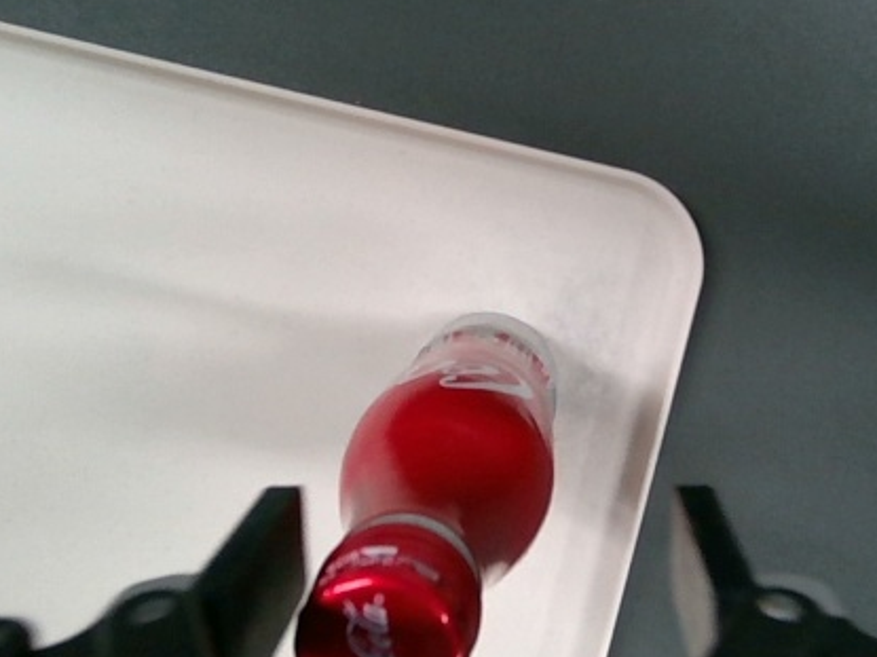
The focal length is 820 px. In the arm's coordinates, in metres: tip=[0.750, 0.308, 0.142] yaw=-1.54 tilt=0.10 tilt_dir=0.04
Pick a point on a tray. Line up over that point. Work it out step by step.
Tray: at (100, 279)
Spot straight below the gripper: (478, 517)
Gap right in the image ≈ -0.153 m
Gap up in the image ≈ 0.036 m
Image right, in the arm's axes = (cos(yaw), sin(yaw)) = (cos(-1.54), sin(-1.54)) = (0.031, -1.000)
Image up, in the arm's axes = (-sin(yaw), cos(yaw)) = (1.000, 0.031)
Move = gap right × image right + gap up × image up = -0.153 × (0.031, -1.000) + 0.036 × (1.000, 0.031) = (0.031, 0.154) m
New position = tip + move = (0.750, 0.308) + (0.031, 0.154) = (0.781, 0.462) m
Length of the move = √(0.031² + 0.154²) = 0.157 m
Lined up already (within 0.02 m)? 0.157 ≥ 0.02, so no
